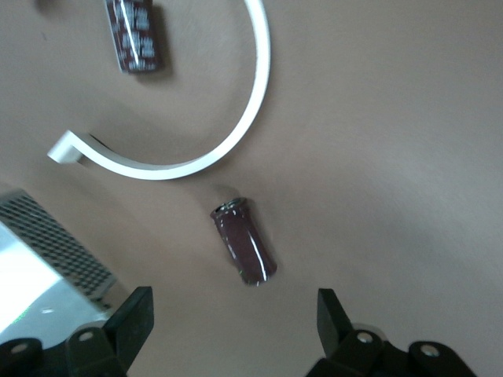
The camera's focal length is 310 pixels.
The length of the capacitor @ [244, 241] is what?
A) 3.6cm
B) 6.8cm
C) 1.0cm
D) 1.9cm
B
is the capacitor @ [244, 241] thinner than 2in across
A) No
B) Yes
B
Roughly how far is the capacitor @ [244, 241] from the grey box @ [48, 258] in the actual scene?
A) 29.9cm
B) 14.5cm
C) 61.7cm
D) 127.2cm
B
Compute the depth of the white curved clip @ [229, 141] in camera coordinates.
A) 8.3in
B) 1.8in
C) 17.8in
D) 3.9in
A
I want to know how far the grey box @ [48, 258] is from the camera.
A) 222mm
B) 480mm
A
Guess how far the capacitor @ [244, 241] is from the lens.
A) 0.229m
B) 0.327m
A
